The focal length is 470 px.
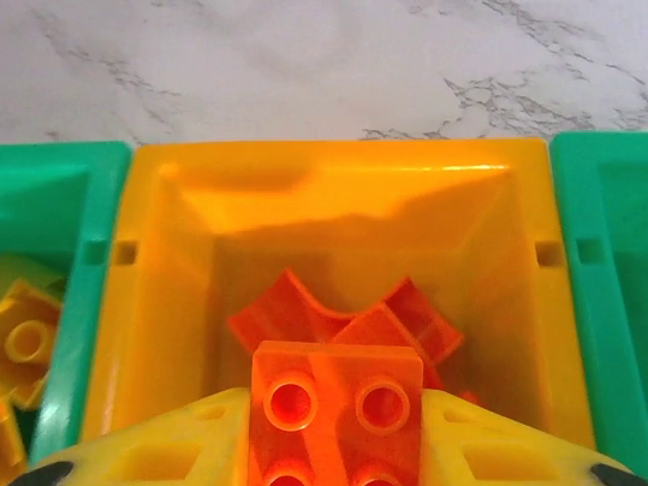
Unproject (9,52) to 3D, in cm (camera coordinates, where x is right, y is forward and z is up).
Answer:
(-17.0, 25.3, 10.3)

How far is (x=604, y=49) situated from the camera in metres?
0.230

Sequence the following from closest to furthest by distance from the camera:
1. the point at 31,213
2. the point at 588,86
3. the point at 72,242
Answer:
the point at 31,213 < the point at 72,242 < the point at 588,86

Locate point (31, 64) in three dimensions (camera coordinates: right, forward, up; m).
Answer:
(-0.155, 0.249, 0.095)

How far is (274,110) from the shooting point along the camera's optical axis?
231mm

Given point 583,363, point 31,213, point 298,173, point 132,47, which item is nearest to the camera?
point 583,363

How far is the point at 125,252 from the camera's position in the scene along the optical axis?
0.422 feet

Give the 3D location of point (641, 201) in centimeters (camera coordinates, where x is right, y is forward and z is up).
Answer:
(10.0, 14.6, 1.3)

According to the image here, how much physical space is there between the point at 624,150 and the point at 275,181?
0.318ft

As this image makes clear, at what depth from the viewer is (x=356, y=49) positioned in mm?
239

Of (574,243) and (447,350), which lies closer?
(574,243)

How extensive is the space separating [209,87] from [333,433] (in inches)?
7.83

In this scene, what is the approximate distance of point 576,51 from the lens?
0.230m

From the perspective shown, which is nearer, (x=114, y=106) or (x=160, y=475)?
(x=160, y=475)

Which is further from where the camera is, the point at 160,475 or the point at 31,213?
the point at 31,213

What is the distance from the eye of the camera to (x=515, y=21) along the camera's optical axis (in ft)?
0.782

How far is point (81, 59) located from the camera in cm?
24.8

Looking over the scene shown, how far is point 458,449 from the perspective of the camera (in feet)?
0.224

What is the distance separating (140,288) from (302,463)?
0.216 ft

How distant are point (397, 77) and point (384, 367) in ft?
0.599

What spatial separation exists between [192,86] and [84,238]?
133 millimetres

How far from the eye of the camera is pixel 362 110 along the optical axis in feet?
0.747

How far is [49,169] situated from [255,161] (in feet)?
0.201
